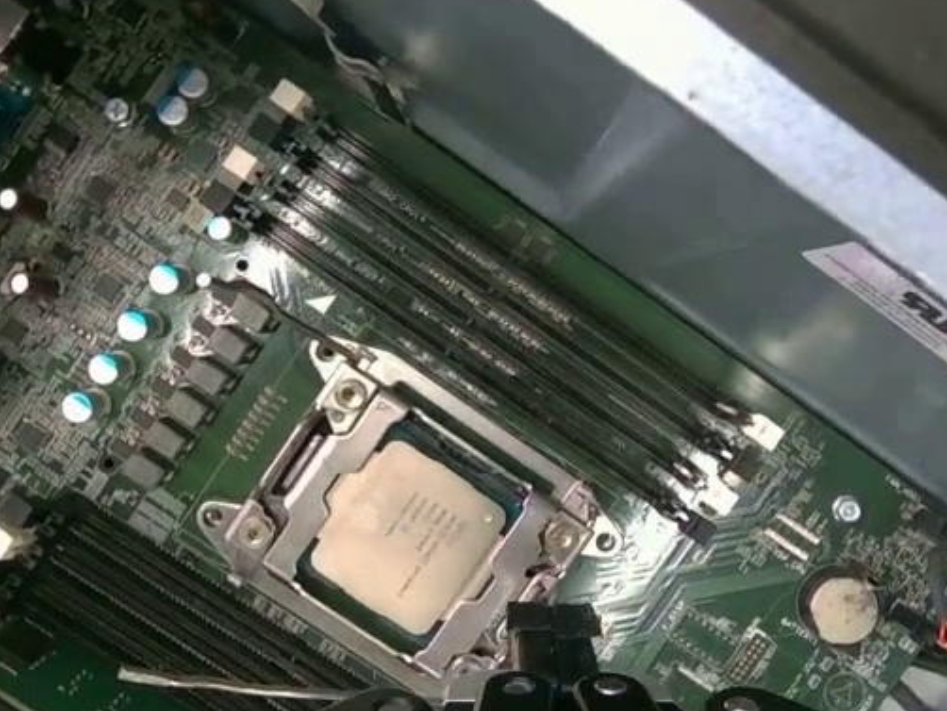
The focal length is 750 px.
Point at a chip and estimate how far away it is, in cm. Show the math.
Position in the image: (406, 536)
Edges: (334, 486), (479, 588)
Size in pixels = sqrt((479 - 334)**2 + (588 - 486)**2) = 177 px
Physical size ~ 4.9 cm
Distance = focal length * physical size / size in pixels = 750 * 4.9 / 177 = 20.8 cm
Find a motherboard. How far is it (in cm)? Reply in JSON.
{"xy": [268, 402], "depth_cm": 20.8}
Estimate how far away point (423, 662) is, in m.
0.207
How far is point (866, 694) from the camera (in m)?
0.219
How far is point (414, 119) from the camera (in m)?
0.205
